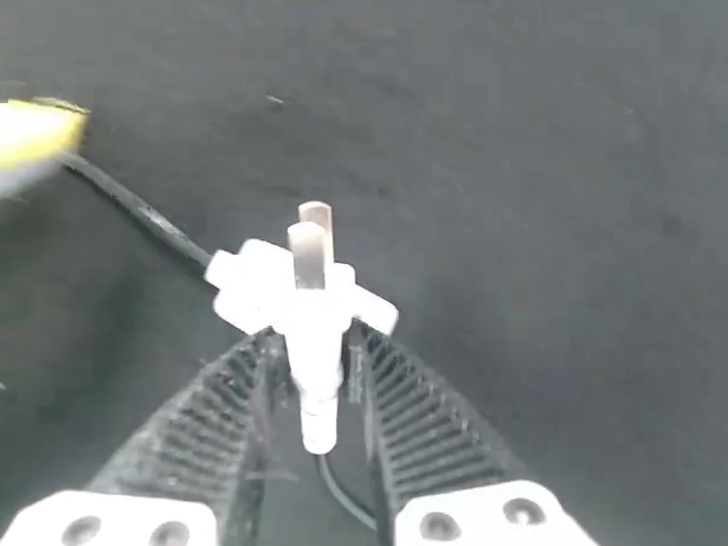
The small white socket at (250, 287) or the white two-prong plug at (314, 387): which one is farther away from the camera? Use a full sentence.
Seen from the camera, of the small white socket at (250, 287) and the white two-prong plug at (314, 387) the further one is the small white socket.

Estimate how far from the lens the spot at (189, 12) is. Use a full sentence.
The spot at (189, 12) has a depth from the camera of 19.9 centimeters.

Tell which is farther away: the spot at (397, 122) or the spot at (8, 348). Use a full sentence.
Of the spot at (397, 122) and the spot at (8, 348), the one with the larger depth is the spot at (397, 122).

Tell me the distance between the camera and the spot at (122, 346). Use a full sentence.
The estimated depth of the spot at (122, 346) from the camera is 17.8 centimeters.

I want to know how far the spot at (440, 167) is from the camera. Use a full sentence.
Measured from the camera, the spot at (440, 167) is 20.4 centimeters away.

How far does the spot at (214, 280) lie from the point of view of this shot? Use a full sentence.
The spot at (214, 280) appears at a camera distance of 17.3 centimeters.

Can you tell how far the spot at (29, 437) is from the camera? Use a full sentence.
The spot at (29, 437) is at a depth of 17.1 centimeters.

